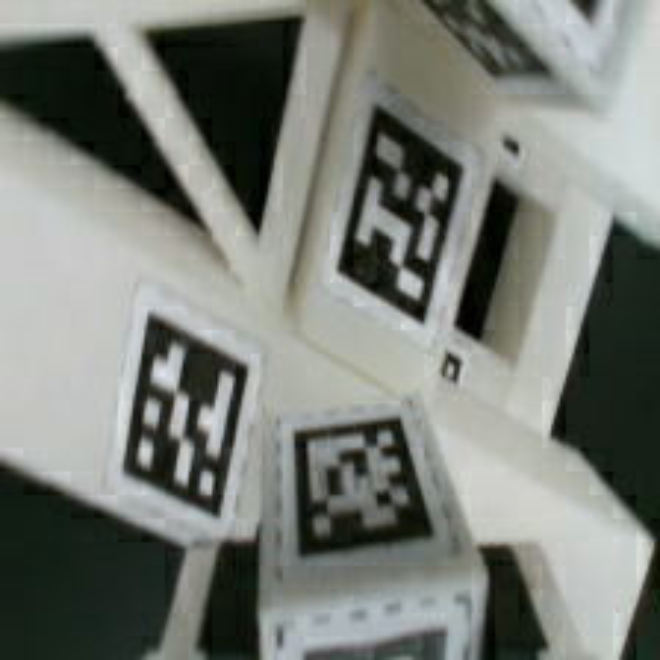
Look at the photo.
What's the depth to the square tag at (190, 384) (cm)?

The depth is 9.3 cm.

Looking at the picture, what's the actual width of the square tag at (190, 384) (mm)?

The square tag at (190, 384): about 24 mm.

